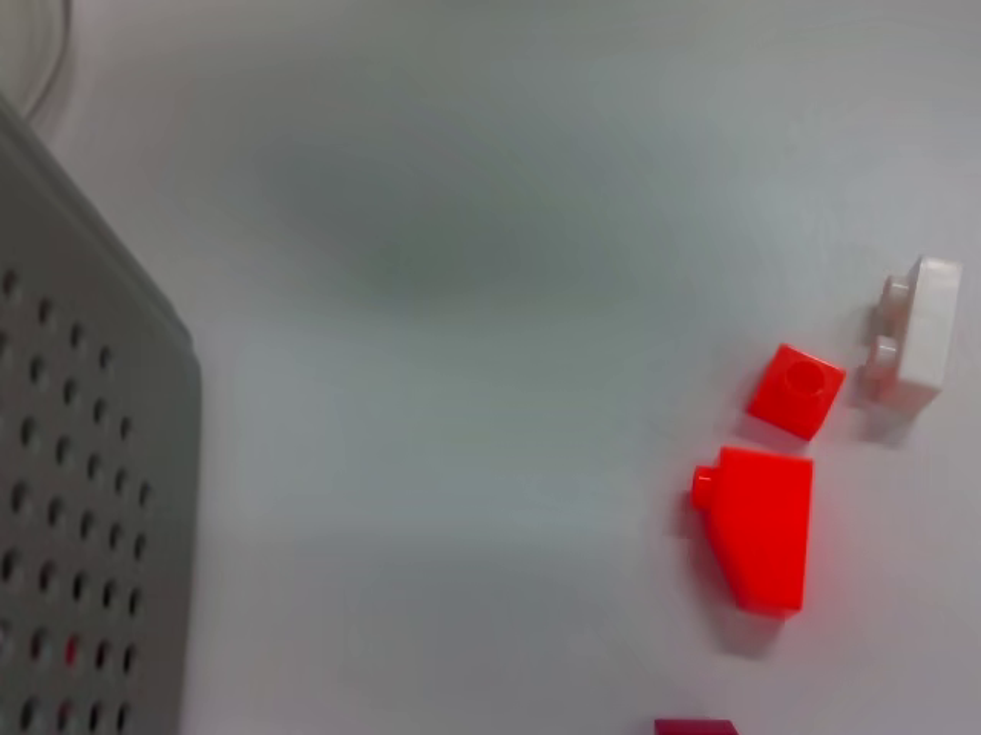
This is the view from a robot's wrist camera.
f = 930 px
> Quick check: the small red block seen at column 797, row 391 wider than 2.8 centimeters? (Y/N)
N
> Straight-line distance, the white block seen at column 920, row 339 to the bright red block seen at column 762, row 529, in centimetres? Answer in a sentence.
The bright red block seen at column 762, row 529 lies at a distance from the white block seen at column 920, row 339 of about 5.4 centimeters.
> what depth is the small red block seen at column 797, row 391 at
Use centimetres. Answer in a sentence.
The picture puts the small red block seen at column 797, row 391 at a depth of 20.6 centimeters.
